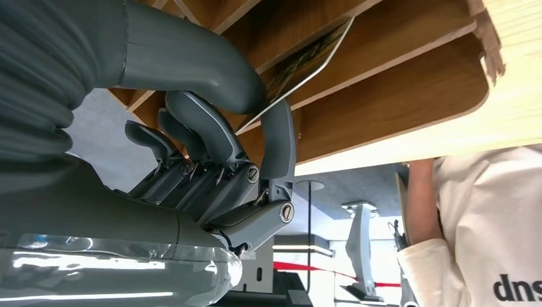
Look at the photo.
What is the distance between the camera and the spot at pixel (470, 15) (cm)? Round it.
9 centimeters
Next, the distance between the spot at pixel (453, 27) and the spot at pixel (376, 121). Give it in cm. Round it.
5 centimeters
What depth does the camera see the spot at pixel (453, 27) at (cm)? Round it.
10 centimeters
